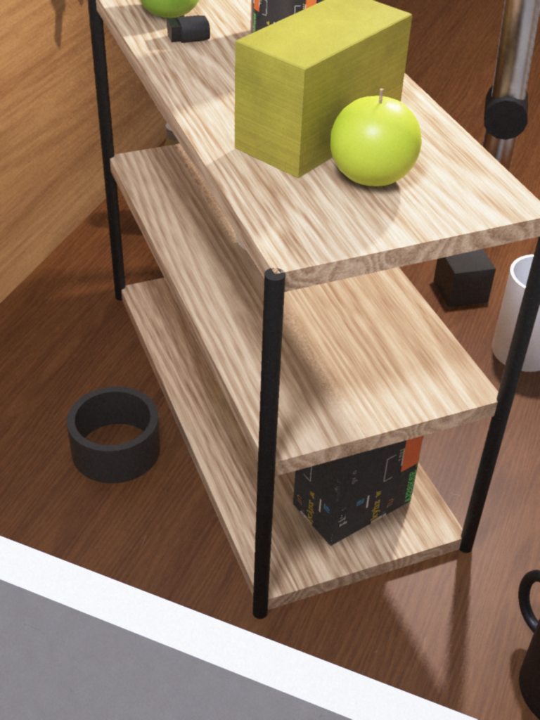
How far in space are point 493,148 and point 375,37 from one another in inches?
22.61

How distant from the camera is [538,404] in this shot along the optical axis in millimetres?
1100

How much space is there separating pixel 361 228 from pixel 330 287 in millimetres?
248

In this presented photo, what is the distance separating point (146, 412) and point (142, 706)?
22.54 inches

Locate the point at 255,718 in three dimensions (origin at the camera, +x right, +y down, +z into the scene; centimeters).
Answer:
(-0.6, 15.5, 42.7)

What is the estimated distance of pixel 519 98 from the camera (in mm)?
1199

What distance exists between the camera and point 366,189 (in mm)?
711

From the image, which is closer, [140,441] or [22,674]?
[22,674]

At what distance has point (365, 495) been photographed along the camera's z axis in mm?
906

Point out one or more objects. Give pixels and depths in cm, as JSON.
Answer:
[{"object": "plug", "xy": [188, 29], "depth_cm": 87.0}, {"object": "block", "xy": [465, 278], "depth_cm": 119.7}]

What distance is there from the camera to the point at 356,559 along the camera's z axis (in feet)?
3.002

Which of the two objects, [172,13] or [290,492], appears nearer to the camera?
[172,13]

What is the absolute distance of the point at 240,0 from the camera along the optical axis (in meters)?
0.957

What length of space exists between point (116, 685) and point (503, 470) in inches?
25.50

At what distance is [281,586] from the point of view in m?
0.890

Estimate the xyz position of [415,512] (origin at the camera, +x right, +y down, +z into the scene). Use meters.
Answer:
(0.142, 0.148, 0.959)

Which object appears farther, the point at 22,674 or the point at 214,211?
the point at 214,211

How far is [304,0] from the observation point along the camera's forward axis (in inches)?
32.61
